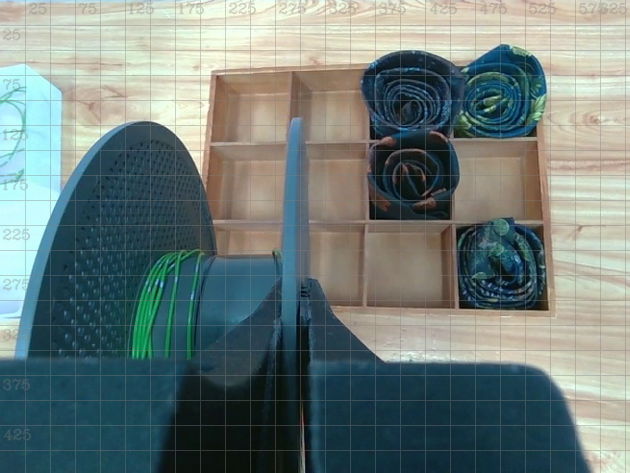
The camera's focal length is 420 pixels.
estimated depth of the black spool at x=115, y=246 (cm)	14.0
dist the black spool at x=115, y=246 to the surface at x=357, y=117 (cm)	38.9
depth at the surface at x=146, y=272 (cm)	16.0
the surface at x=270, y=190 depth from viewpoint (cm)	48.1
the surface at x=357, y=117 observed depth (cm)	48.5
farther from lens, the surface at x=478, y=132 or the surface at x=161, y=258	surface at x=478, y=132
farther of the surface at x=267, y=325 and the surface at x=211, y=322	surface at x=211, y=322
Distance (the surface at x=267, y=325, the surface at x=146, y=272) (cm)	8.1
